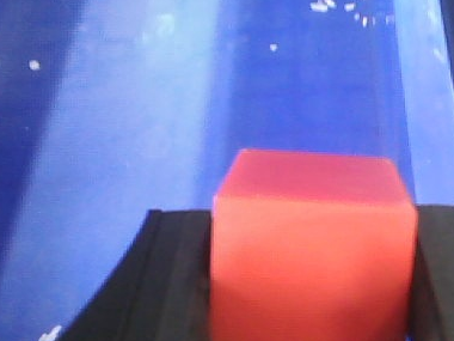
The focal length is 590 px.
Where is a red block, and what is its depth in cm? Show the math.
Location: (314, 232)
Endpoints: (211, 266), (410, 277)
Span in the image = √((410 - 211)² + (277 - 266)²) = 199 px
Physical span ≈ 3.2 cm
Depth = focal length · physical span / span in the image = 590 · 3.2 / 199 = 9.5 cm
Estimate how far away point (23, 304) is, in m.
0.352
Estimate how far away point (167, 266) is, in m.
0.090
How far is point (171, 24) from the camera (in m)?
0.473
